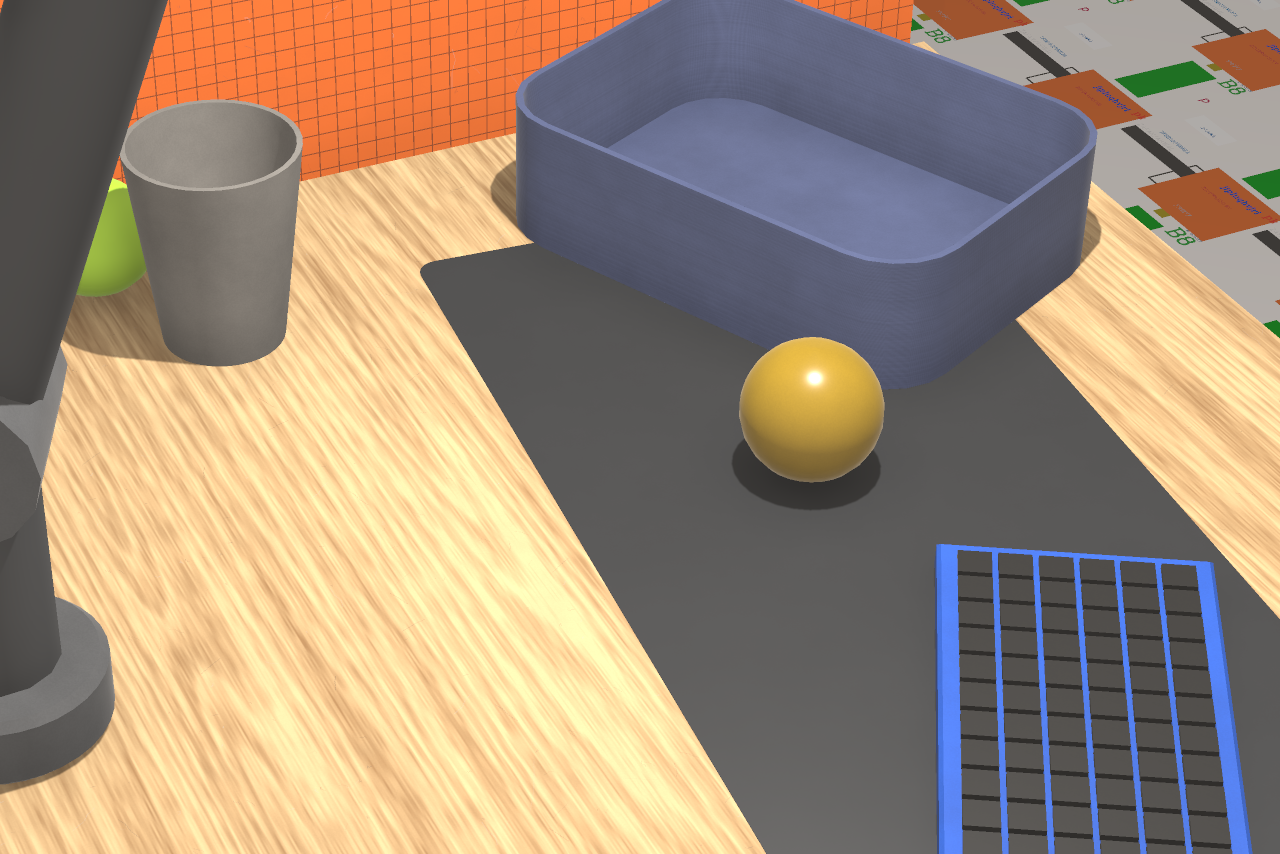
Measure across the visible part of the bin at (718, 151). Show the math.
True size ≈ 31.5 cm
Edges: (525, 79), (1064, 280)
Size in pixels = sqrt((1064 - 525)^2 + (280 - 79)^2) = 575 px
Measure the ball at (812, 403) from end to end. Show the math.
True size ≈ 7.0 cm
Edges: (812, 337), (812, 481)
Size in pixels = 481 - 337 = 144 px
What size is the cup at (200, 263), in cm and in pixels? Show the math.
True size ≈ 13.6 cm
Edges: (192, 362), (215, 100)
Size in pixels = sqrt((215 - 192)^2 + (362 - 100)^2) = 263 px
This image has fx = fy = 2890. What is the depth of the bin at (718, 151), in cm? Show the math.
Distance from the camera = focal length * true size / size in pixels = 2890 * 31.5 / 575 = 158.3 cm
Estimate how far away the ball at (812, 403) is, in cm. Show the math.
Distance from the camera = focal length * true size / size in pixels = 2890 * 7.0 / 144 = 140.5 cm
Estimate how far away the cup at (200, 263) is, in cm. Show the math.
Distance from the camera = focal length * true size / size in pixels = 2890 * 13.6 / 263 = 149.4 cm
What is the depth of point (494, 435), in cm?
144.9
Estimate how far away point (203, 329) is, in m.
1.477
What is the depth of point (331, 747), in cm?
125.8
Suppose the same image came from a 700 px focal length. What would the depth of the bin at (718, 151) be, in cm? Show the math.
Distance from the camera = focal length * true size / size in pixels = 700 * 31.5 / 575 = 38.3 cm
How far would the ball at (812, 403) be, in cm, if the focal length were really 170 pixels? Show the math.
Distance from the camera = focal length * true size / size in pixels = 170 * 7.0 / 144 = 8.3 cm
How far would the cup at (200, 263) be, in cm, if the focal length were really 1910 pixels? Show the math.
Distance from the camera = focal length * true size / size in pixels = 1910 * 13.6 / 263 = 98.8 cm
